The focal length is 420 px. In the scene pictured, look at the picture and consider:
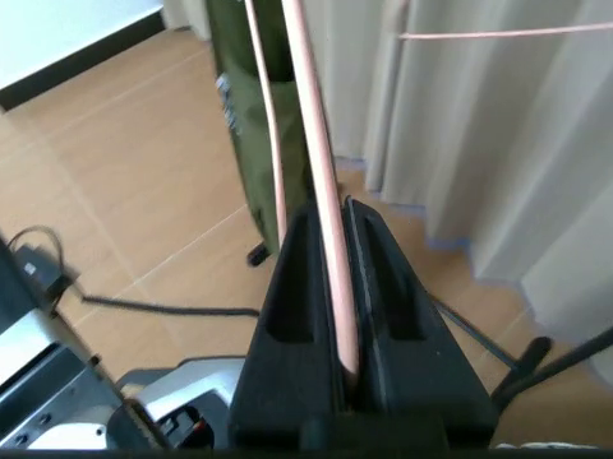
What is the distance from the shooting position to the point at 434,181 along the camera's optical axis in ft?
3.773

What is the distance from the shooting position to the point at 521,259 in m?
1.087

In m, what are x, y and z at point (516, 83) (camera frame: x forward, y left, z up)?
(0.736, -0.371, 0.258)

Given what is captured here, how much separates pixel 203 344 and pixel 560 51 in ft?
3.479

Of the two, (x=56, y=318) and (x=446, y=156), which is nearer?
(x=56, y=318)

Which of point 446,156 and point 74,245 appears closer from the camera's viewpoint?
point 446,156

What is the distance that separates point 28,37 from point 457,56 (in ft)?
5.624

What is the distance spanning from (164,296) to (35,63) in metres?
1.253

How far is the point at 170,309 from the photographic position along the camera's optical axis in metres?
1.235

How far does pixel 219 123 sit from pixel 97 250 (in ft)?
2.046

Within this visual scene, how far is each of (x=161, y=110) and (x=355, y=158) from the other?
0.827 m

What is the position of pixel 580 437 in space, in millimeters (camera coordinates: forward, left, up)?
(981, -646, -493)

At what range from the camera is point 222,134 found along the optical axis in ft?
5.043

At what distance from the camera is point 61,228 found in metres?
1.416

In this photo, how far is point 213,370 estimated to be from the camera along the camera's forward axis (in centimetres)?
90.4

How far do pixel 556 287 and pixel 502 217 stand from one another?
217 millimetres

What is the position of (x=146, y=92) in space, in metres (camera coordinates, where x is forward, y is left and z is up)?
(1.677, 0.646, 0.553)

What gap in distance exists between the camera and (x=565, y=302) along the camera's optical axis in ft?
3.404

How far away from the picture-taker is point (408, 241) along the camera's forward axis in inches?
48.71

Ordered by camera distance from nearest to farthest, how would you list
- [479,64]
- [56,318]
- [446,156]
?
[56,318]
[479,64]
[446,156]

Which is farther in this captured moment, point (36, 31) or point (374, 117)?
point (36, 31)

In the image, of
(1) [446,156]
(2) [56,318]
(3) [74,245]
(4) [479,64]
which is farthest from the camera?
(3) [74,245]

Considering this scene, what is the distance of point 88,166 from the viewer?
153.2 centimetres
